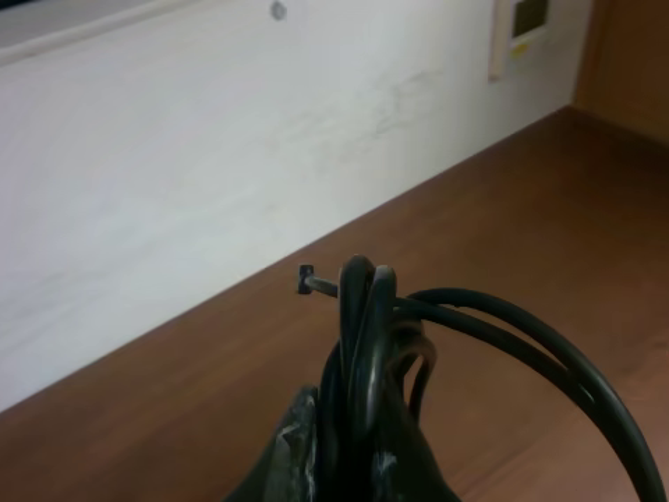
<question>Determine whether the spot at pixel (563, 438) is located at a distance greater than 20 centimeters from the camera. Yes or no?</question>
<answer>Yes.</answer>
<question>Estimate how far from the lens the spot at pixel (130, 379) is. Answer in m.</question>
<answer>Its depth is about 0.584 meters.</answer>
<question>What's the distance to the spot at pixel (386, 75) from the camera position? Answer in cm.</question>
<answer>Approximately 61.6 centimeters.</answer>
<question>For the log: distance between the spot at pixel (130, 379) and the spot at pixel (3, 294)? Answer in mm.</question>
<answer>173 millimeters</answer>
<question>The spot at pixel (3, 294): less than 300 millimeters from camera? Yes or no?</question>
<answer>No.</answer>
